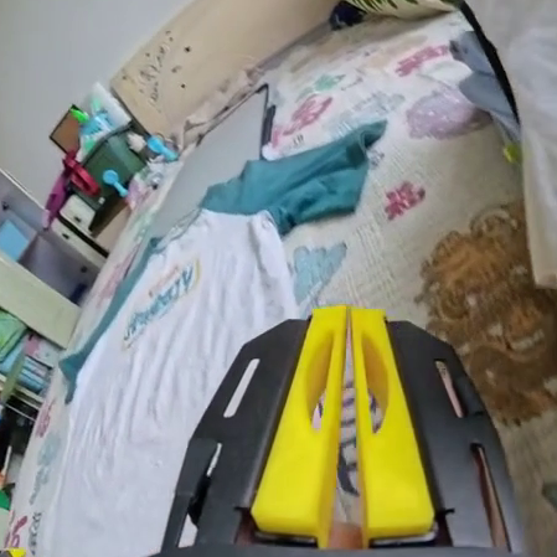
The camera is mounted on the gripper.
Q1. How much distance lies between the surface at (148,75) and the surface at (266,39), point to point, in mm? Leave out the unit.
A1. 1126

Q2. What's the length of the vector from the surface at (432,106) to the surface at (253,82), in mm? Leave out the unit.
A2. 2305

Q3. Looking at this photo, what's the depth of the surface at (253,82), in mm? Leave out the unit.
A3. 2564

Q4. For this image, determine the depth of the surface at (266,39). (in mm) Leave out the unit.
A4. 2723

Q5. What's the camera's distance to the surface at (148,75), in mm? Leave out the unit.
A5. 2944

Q6. What's the distance between the surface at (455,67) and the surface at (226,241), in mm? Leave out the unit.
A6. 698

